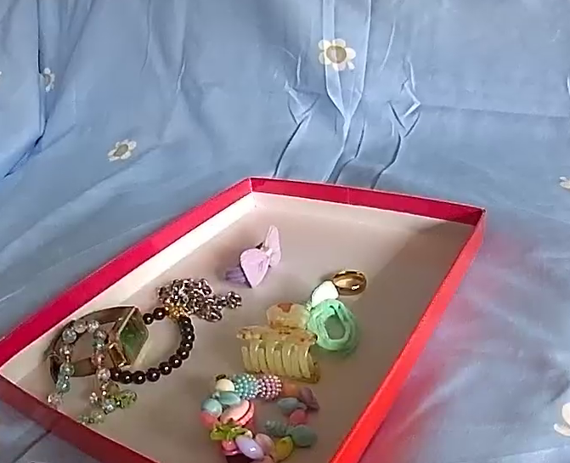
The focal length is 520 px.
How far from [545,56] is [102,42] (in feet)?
2.17

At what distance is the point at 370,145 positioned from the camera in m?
0.59

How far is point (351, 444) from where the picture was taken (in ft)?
0.60

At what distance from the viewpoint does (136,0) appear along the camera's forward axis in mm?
759

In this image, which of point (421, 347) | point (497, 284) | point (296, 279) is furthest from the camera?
point (296, 279)

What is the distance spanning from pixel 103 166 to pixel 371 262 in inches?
18.47

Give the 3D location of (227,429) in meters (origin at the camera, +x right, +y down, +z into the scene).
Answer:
(-0.024, 0.081, 0.203)

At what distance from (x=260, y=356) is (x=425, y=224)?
7.74 inches

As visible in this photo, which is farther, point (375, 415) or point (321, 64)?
point (321, 64)

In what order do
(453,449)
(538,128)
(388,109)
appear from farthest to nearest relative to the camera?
(388,109), (538,128), (453,449)

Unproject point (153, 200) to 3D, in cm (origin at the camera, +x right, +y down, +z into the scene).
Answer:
(-14.4, -3.7, 56.3)

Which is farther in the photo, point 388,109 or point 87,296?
point 388,109

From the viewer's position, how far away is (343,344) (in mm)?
270

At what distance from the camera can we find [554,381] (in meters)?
0.23

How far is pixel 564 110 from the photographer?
20.38 inches

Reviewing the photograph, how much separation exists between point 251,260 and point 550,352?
196mm

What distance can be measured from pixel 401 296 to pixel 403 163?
9.77 inches

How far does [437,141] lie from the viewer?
56.2 centimetres

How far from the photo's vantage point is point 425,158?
543 millimetres

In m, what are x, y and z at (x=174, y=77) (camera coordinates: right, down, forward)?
(-0.158, -0.227, 0.728)

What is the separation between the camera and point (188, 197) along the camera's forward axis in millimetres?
560

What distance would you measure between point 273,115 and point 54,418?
0.50m
